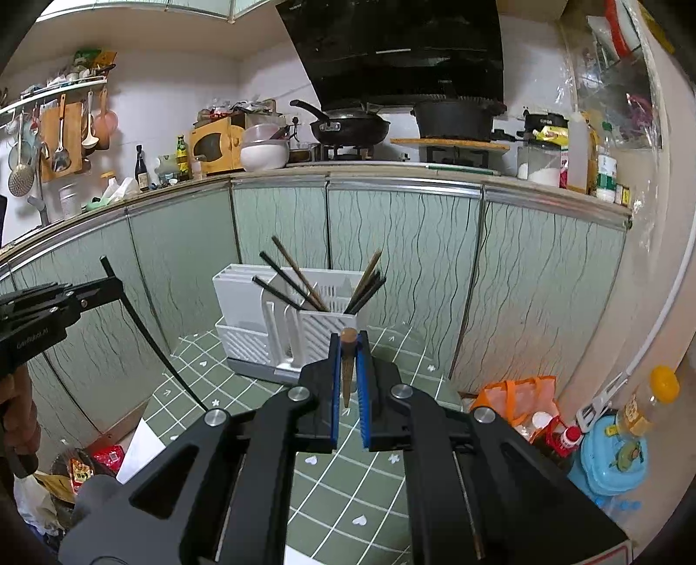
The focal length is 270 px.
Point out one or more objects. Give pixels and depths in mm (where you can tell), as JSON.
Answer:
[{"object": "brown chopstick", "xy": [347, 370]}, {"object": "blue container", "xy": [614, 456]}, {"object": "orange bag", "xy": [513, 396], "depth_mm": 540}]

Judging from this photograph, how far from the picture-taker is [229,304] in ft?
1.323

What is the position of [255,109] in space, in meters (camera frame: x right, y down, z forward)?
(-0.434, -0.815, 1.057)

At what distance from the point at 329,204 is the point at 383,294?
0.325 metres

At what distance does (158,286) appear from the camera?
2.494 feet

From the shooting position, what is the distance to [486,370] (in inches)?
28.87

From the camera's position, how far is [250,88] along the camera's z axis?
1358mm

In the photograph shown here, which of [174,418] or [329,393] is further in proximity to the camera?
[174,418]

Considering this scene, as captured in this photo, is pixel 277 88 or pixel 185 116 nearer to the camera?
pixel 185 116

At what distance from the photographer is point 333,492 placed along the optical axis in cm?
25.3

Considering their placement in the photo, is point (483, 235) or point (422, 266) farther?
point (422, 266)

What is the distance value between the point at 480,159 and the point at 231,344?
3.097ft

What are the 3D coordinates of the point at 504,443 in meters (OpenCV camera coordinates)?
(0.044, 0.046, 0.054)

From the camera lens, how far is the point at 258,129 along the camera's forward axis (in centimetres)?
84.6

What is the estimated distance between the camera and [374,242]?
773mm

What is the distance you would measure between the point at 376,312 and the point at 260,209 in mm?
556

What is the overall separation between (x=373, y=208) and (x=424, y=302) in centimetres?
31.0

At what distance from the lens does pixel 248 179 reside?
903mm
